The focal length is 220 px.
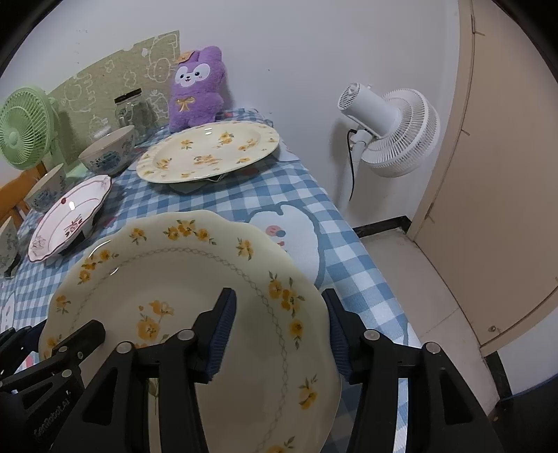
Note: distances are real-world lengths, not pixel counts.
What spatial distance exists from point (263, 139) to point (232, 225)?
0.173 m

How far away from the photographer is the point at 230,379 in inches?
3.95

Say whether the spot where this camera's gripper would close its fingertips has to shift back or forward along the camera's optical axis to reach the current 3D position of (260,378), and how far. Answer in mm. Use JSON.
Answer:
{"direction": "back", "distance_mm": 31}

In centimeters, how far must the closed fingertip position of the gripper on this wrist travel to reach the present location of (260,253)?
3.0

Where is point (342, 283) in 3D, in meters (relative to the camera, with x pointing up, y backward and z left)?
(-0.032, -0.150, -0.048)

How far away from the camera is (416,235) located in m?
1.068

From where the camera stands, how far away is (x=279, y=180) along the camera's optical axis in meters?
0.240

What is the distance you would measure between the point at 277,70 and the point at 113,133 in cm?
44.4

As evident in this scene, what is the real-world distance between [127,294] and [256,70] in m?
0.586

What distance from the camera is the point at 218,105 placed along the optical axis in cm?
39.6

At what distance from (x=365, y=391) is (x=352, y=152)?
59.0 cm

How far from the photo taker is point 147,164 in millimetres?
237

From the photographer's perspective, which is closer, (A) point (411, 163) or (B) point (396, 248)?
(A) point (411, 163)

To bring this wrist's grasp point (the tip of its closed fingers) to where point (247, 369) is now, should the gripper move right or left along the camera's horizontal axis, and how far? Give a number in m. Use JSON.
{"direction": "left", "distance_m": 0.018}

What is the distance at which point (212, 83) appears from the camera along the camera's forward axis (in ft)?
1.190

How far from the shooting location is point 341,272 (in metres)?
0.157

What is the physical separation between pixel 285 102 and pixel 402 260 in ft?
3.199

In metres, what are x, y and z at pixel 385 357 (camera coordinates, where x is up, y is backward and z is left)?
(-0.042, -0.062, -0.039)

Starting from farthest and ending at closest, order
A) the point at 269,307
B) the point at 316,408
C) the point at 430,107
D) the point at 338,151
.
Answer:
the point at 338,151 > the point at 430,107 > the point at 269,307 > the point at 316,408

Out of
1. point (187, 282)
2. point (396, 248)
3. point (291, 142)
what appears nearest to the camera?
point (187, 282)

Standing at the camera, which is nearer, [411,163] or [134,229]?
[134,229]

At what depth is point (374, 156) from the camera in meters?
0.506

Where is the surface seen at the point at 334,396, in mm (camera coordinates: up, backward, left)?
(-68, -73, -25)

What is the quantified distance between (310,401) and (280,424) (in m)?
0.022

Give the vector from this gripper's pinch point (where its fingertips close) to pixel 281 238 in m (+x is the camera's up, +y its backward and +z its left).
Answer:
(0.038, -0.053, -0.003)

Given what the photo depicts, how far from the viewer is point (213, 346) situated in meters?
0.073

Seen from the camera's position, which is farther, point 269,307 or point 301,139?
point 301,139
